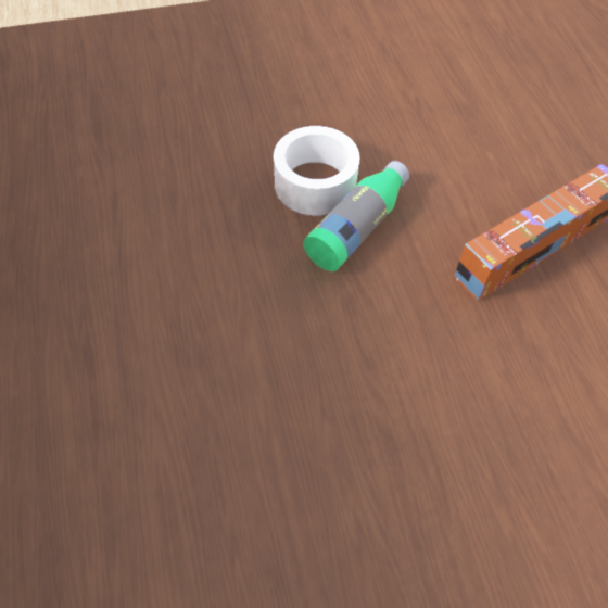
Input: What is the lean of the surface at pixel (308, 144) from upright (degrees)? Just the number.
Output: 0
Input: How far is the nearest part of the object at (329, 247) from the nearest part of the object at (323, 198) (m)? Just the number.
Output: 0.005
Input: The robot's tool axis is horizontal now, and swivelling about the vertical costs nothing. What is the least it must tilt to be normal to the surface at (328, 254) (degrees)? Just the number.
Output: 1
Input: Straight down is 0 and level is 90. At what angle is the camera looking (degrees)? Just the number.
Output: 33
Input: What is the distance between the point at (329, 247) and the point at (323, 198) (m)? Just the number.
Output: 0.086
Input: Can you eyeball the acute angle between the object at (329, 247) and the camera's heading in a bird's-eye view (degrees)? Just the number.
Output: 36
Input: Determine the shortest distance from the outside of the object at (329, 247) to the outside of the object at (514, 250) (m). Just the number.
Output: 0.103
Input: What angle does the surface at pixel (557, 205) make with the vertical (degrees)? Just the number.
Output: 90
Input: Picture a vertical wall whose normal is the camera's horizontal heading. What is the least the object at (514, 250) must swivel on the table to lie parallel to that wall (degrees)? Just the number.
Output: 34
